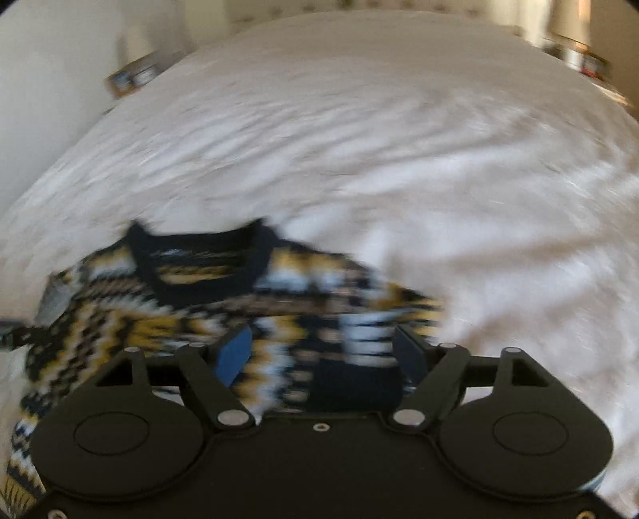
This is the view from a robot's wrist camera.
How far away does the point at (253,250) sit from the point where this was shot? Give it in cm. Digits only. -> 25.5
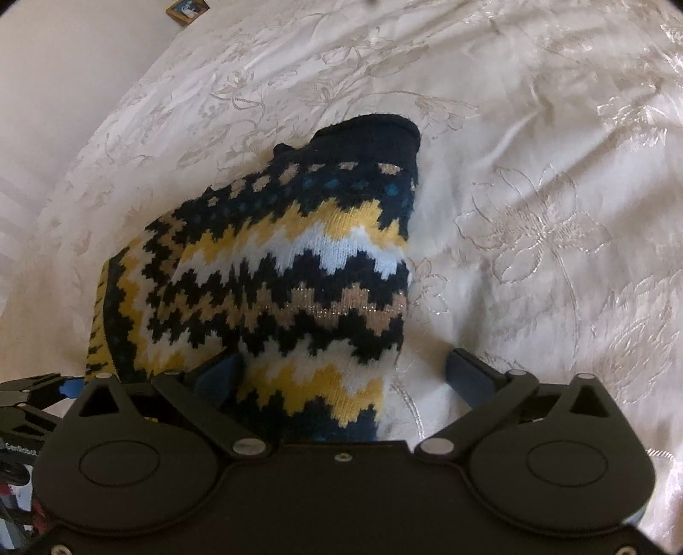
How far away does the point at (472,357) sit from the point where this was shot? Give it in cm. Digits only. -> 10.6
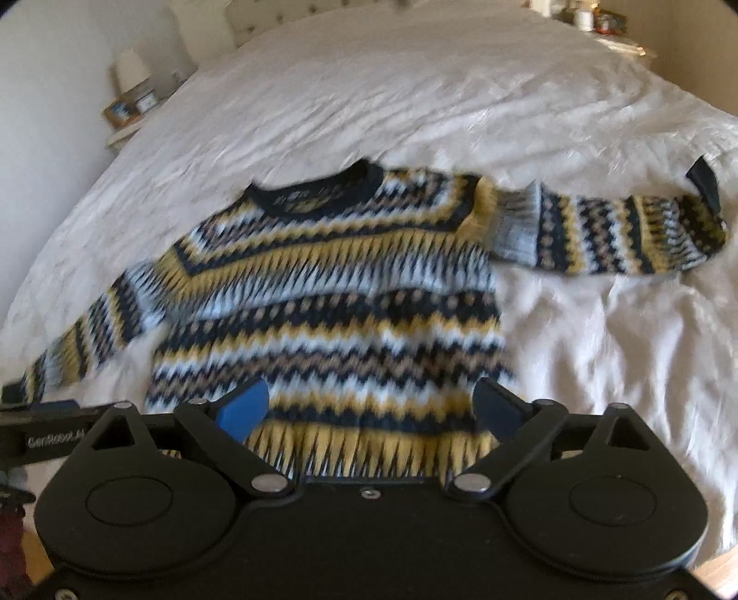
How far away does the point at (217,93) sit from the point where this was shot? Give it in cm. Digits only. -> 92.7
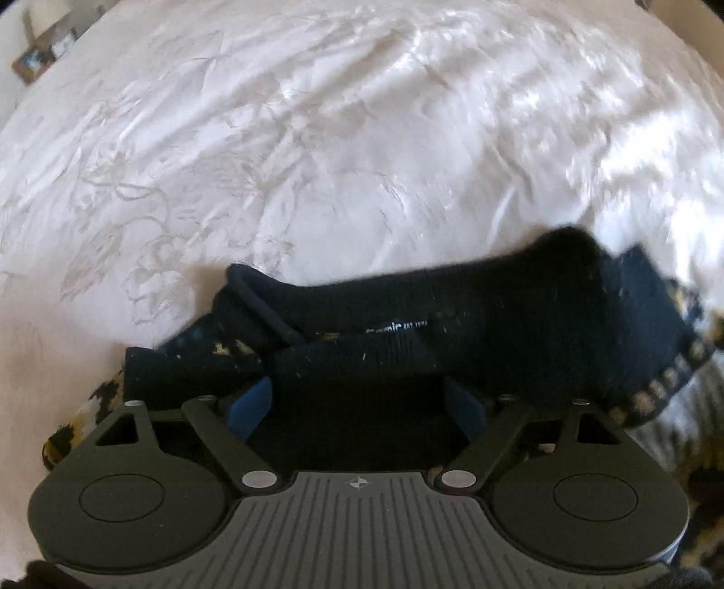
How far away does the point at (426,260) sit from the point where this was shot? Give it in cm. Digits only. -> 15.7
